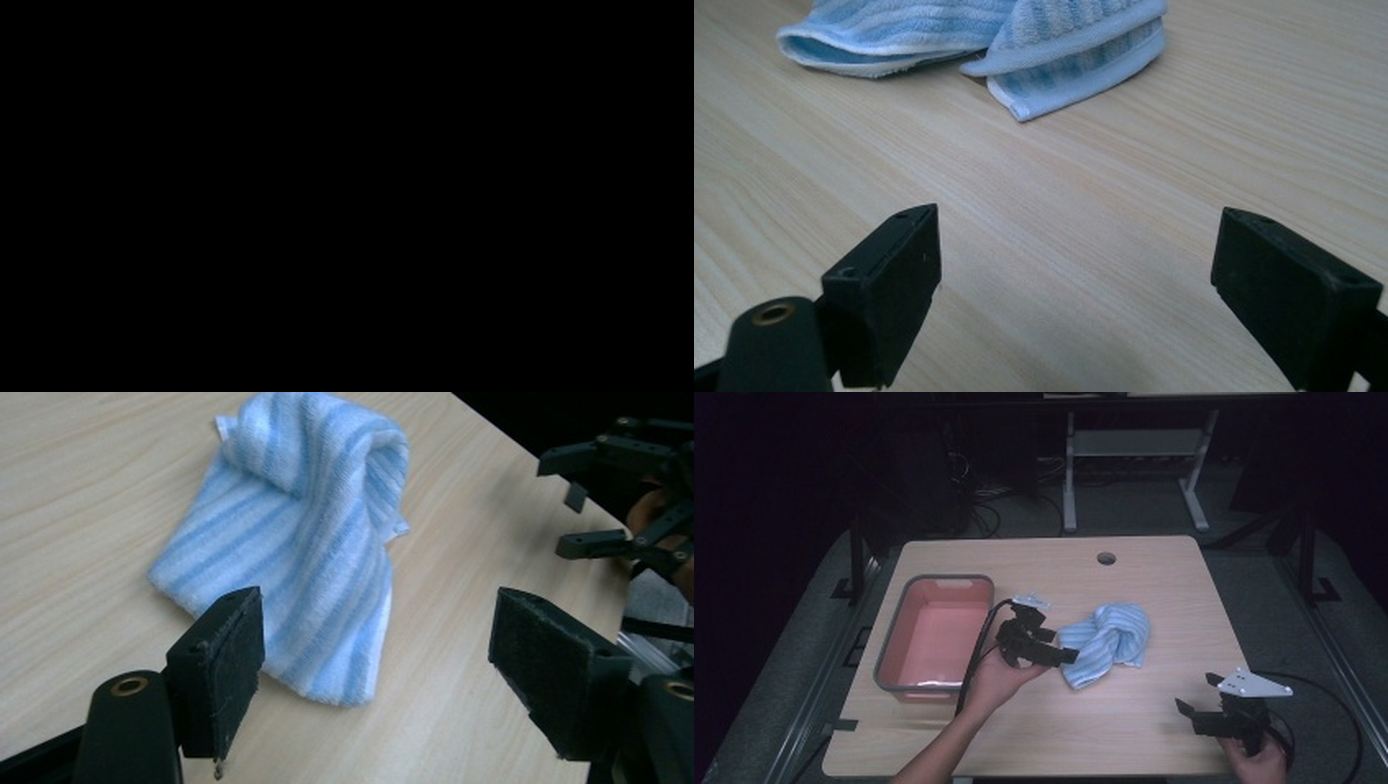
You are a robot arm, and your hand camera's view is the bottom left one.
Prompt: How far is the spot at pixel column 205, row 593 away from the towel at column 302, row 530? I need it in centimetres.
Response: 6.1 centimeters

Prompt: How far back from the lens is the towel at column 302, row 530? I need it in centimetres.
Response: Estimated at 19.5 centimeters.

Prompt: Need depth of the spot at pixel column 543, row 588 from the camera. I need it in centimetres.
Response: Around 30.7 centimeters.

Prompt: Please compute the straight-line distance between the spot at pixel column 320, row 634 and the spot at pixel column 155, row 587. I need it in centimetres.
Response: My estimate is 10.2 centimeters.

Prompt: Figure out whether the spot at pixel column 80, row 502 or the spot at pixel column 321, row 483 is nearer the camera.
Response: The spot at pixel column 321, row 483, I think.

Prompt: Compute the depth of the spot at pixel column 320, row 634 in camera coordinates. I need it in centimetres.
Response: It's 18.2 centimeters away.

